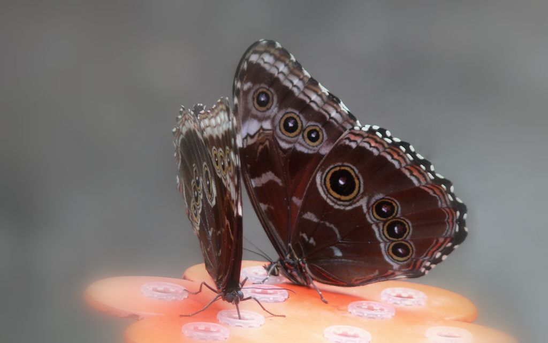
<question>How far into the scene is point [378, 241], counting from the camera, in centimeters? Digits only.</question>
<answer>37.0</answer>
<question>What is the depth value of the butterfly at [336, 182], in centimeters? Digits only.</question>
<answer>36.7</answer>
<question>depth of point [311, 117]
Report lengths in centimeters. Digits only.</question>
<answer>37.1</answer>
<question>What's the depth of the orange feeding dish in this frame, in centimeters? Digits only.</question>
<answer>36.2</answer>
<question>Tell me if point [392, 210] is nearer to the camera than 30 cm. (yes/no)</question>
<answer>No</answer>
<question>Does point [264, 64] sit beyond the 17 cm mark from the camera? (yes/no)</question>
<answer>Yes</answer>
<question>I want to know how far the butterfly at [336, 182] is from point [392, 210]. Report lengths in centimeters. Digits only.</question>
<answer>2.5</answer>
